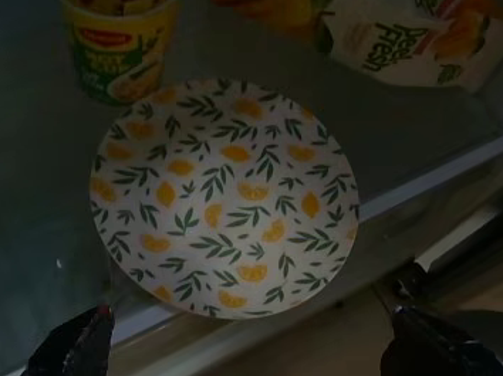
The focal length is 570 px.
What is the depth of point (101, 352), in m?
0.098
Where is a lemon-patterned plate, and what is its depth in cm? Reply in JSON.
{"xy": [225, 196], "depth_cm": 30.6}
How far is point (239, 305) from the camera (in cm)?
28.9
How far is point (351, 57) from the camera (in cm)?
33.3
